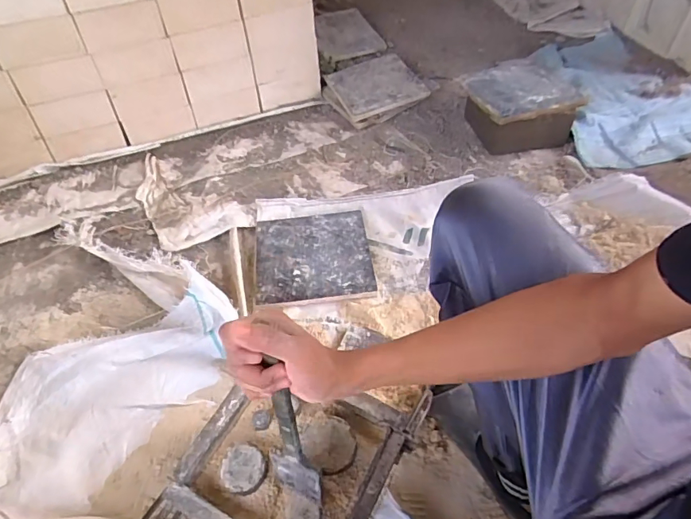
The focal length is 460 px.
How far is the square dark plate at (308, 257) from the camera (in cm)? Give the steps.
Edges: (255, 258), (372, 259)
True size ≈ 25.9 cm
Size in pixels = √((372 - 255)² + (259 - 258)²) = 117 px
Depth = focal length · true size / size in pixels = 460 · 25.9 / 117 = 101.8 cm
